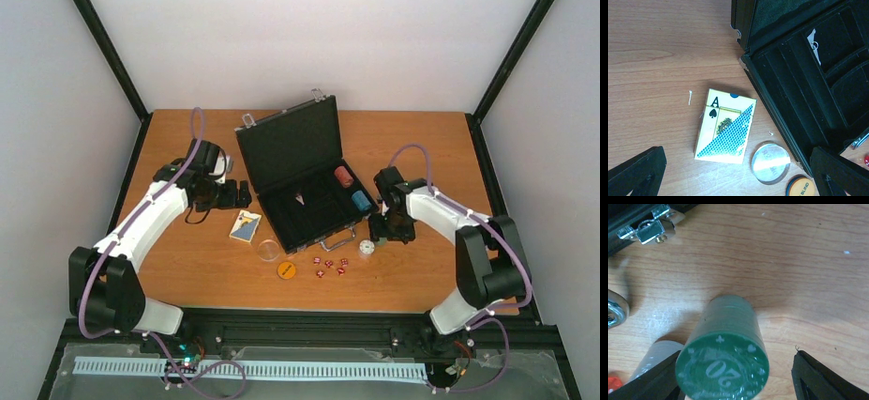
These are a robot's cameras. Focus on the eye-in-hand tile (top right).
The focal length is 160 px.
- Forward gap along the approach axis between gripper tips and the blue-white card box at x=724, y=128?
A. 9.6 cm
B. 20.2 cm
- A. 9.6 cm
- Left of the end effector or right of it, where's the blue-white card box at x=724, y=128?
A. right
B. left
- B. left
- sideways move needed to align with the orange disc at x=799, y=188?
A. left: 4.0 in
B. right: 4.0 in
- B. right: 4.0 in
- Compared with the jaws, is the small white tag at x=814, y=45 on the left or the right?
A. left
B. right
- B. right
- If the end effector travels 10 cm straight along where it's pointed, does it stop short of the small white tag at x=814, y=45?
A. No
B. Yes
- B. Yes
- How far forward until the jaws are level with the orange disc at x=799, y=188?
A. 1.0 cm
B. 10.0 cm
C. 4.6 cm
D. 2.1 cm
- B. 10.0 cm
